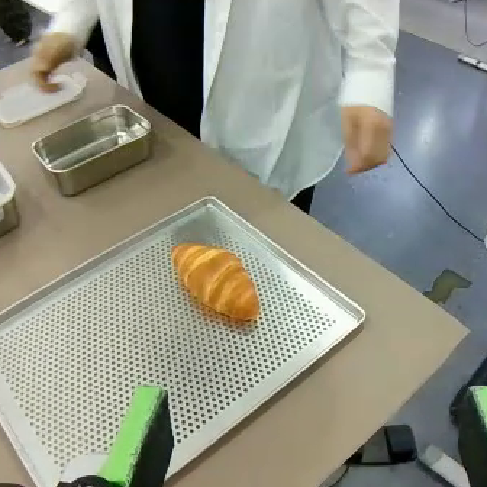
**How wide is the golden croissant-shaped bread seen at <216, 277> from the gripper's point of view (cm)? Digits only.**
6.9

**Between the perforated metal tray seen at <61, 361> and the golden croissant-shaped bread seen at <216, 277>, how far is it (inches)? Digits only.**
8.3

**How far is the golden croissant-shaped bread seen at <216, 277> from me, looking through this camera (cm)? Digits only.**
59.6

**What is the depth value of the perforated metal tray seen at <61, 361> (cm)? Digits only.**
54.6

